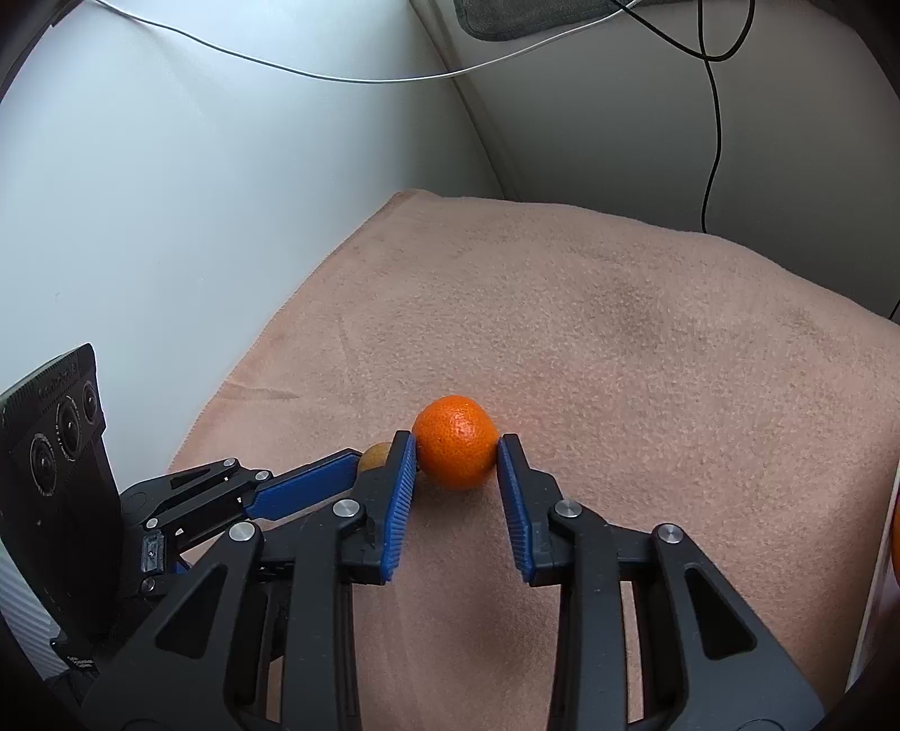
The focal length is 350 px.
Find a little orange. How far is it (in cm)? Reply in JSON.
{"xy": [454, 432], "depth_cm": 11.6}
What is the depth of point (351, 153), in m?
0.263
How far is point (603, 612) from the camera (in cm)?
4.4
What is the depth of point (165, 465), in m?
0.216
